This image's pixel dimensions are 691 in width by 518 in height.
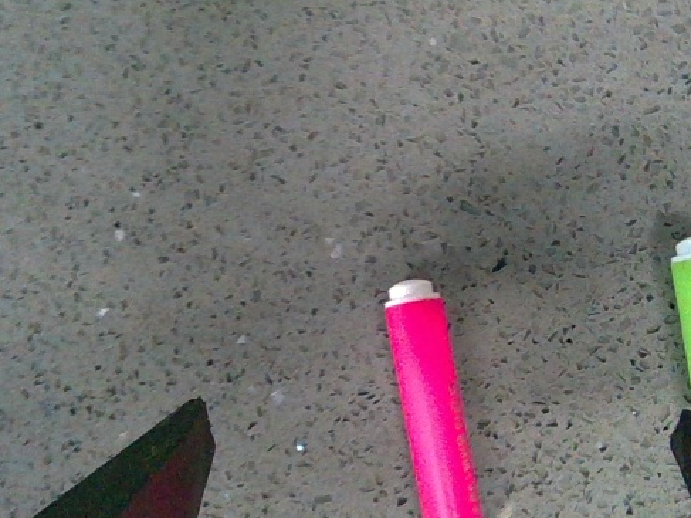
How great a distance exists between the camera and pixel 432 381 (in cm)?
14.7

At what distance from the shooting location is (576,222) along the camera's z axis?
6.13 inches

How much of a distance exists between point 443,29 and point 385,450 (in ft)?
0.411

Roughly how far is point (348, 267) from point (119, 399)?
3.16 inches

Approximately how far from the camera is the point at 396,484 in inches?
6.07

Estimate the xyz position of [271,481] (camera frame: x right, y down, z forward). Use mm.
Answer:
(-21, 64, 161)

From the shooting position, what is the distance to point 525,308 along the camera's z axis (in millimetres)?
155

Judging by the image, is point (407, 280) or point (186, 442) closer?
point (186, 442)

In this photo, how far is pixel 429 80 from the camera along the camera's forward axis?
17.0cm

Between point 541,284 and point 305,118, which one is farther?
point 305,118

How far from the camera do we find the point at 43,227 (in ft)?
0.614

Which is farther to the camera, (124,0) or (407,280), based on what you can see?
(124,0)

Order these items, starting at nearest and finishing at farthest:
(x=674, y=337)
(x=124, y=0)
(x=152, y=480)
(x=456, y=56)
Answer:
(x=152, y=480) → (x=674, y=337) → (x=456, y=56) → (x=124, y=0)

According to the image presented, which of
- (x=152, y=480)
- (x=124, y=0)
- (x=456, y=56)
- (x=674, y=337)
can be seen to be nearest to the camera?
(x=152, y=480)

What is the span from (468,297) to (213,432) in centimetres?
8.4

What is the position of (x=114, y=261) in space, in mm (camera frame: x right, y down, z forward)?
(-72, 1, 181)

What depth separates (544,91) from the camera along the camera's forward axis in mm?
163

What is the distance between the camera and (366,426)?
0.158 meters

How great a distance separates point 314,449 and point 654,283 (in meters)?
0.106

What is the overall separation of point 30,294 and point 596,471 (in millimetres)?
178

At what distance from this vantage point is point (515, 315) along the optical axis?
155 mm

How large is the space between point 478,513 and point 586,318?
0.060m

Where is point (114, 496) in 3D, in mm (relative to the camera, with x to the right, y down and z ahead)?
(-30, 31, 74)
